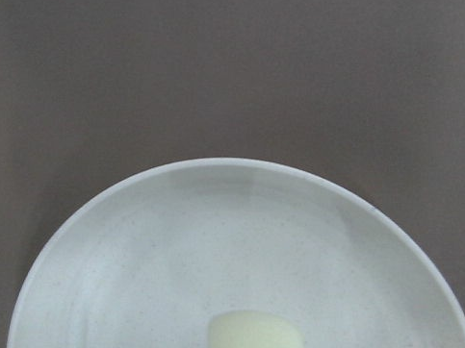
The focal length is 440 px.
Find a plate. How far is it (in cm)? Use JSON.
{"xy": [190, 241], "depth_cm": 20.7}
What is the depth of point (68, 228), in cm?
19.6
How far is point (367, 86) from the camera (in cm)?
19.8
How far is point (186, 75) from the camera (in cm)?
20.9
